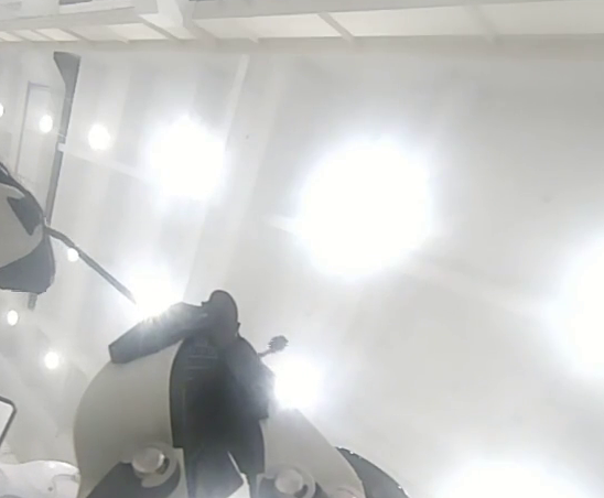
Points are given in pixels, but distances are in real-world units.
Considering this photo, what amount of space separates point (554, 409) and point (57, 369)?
4911mm

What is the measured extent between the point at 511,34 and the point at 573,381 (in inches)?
61.34

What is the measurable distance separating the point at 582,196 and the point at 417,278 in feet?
2.741

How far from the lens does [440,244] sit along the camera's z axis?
2.906 m

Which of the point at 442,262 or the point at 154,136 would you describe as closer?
the point at 442,262

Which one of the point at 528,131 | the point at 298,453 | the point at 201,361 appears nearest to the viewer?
the point at 298,453

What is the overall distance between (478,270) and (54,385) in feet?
15.296

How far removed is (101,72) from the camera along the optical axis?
5420 millimetres

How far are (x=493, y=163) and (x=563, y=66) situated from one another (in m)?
0.468

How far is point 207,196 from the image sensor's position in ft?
13.266

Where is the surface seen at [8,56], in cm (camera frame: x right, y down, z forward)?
(-361.6, -225.3, 617.3)

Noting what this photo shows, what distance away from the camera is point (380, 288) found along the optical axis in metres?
3.138

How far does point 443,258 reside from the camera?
2.892 meters

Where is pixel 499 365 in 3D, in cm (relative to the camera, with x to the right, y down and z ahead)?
(98.3, 62.5, 259.4)

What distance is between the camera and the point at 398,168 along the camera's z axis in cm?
302.0

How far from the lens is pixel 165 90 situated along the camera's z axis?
4685 millimetres

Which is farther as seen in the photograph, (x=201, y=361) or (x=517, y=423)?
(x=517, y=423)

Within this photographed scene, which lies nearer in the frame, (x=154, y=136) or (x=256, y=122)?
(x=256, y=122)

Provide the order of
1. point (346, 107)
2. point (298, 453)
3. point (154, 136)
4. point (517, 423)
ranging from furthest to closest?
point (154, 136), point (346, 107), point (517, 423), point (298, 453)

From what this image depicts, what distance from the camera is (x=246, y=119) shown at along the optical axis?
3.842 meters

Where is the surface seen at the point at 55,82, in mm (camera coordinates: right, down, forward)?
(-2824, -1805, 5744)

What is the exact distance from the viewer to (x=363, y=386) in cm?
311.8

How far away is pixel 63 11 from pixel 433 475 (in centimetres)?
493.7
